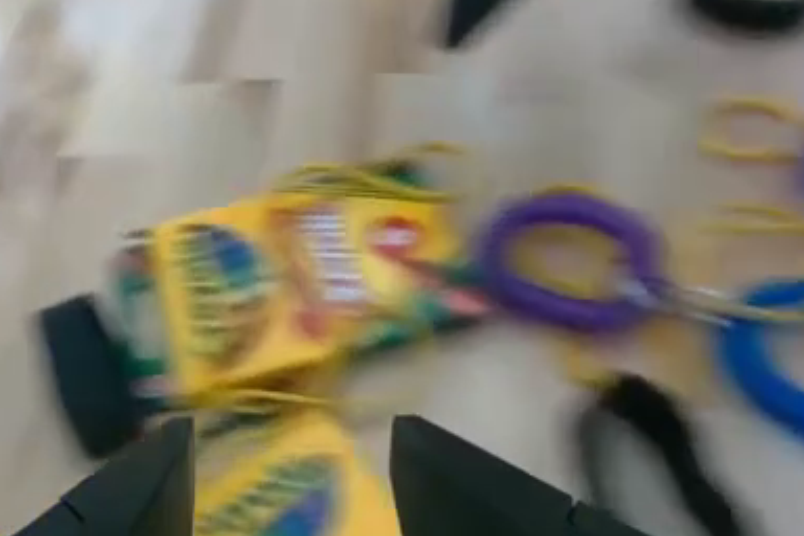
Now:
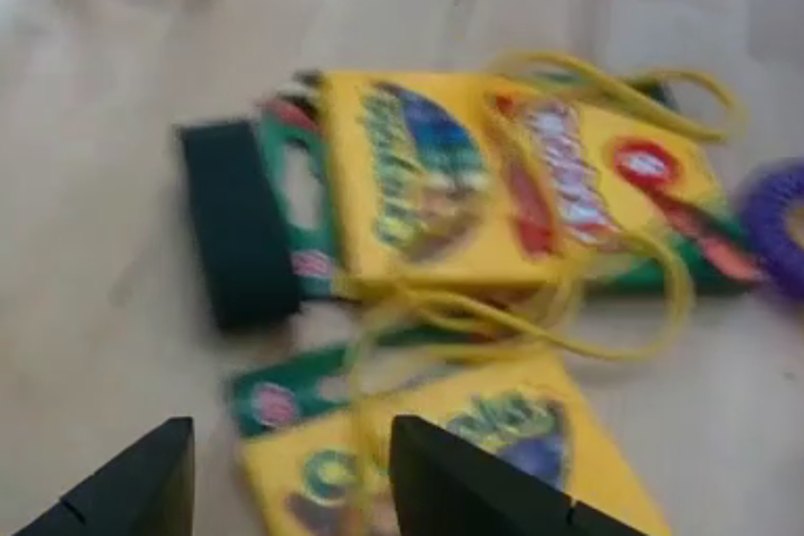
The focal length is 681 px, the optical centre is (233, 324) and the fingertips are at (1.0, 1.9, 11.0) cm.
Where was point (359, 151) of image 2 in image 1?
[175, 289]
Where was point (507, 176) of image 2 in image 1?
[290, 278]
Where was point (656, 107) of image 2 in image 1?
[401, 187]
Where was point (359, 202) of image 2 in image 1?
[178, 330]
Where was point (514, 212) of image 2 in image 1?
[295, 306]
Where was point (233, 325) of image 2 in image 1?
[98, 452]
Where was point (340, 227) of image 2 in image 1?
[170, 352]
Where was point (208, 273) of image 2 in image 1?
[72, 419]
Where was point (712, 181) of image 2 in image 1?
[450, 236]
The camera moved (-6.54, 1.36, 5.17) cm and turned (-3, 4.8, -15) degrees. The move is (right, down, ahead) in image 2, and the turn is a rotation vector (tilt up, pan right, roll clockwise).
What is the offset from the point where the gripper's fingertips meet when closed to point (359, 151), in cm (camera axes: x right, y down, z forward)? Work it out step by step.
Match in image 1: (175, 289)
Lens distortion: small
Without the rotation = (175, 289) rotated by (3, -4.8, 15) degrees = (133, 231)
Parallax in x = 133 - 359 = -226 px
Pixels from centre = 133 - 233 = -100 px
Depth = (focal length · move right - pixels from centre · move ahead) / parallax = (681 · (-6.54) - (-100) · 5.17) / (-226) = (-4453.74 - (-517)) / (-226) = -3936.74 / (-226) = 17.4 cm
Right of the camera = (x - centre x) · depth / focal length = (359 - 233) · 17.4 / 681 = 3.2 cm
Down from the camera = (y - centre y) · depth / focal length = (151 - 324) · 17.4 / 681 = -4.4 cm
Offset = (right, down, depth) - fingertips = (3.2, -4.4, 17.4) - (1.0, 1.9, 11.0) = (2.2, -6.3, 6.4) cm
Is that point where the fingertips would close? no
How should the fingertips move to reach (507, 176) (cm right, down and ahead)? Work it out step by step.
Match in image 1: (290, 278)
Lens distortion: small
Without the rotation = (290, 278) rotated by (3, -4.8, 15) degrees = (248, 252)
Parallax in x = 248 - 507 = -259 px
Pixels from centre = 248 - 233 = 15 px
Depth = (focal length · move right - pixels from centre · move ahead) / parallax = (681 · (-6.54) - 15 · 5.17) / (-259) = (-4453.74 - 77.55) / (-259) = -4531.29 / (-259) = 17.5 cm
Right of the camera = (x - centre x) · depth / focal length = (507 - 233) · 17.5 / 681 = 7.0 cm
Down from the camera = (y - centre y) · depth / focal length = (176 - 324) · 17.5 / 681 = -3.8 cm
Offset = (right, down, depth) - fingertips = (7.0, -3.8, 17.5) - (1.0, 1.9, 11.0) = (6.0, -5.7, 6.5) cm
Is that point where the fingertips would close? no
